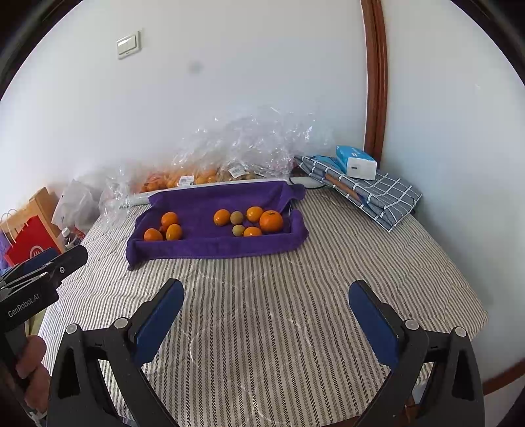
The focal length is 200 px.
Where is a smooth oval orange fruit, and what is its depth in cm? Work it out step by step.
Pixel: (270, 221)
Edges: (259, 221), (283, 221)
Apparent span = 283 - 259 = 24 px
Actual span ≈ 4.4 cm
Distance from the camera = focal length · actual span / apparent span = 200 · 4.4 / 24 = 36.7 cm
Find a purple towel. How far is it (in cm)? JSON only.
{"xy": [196, 206], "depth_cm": 48.0}
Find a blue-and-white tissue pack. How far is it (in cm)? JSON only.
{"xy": [356, 163], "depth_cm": 48.0}
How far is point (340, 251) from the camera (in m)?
0.344
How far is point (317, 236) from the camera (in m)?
0.379
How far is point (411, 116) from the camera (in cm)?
42.5
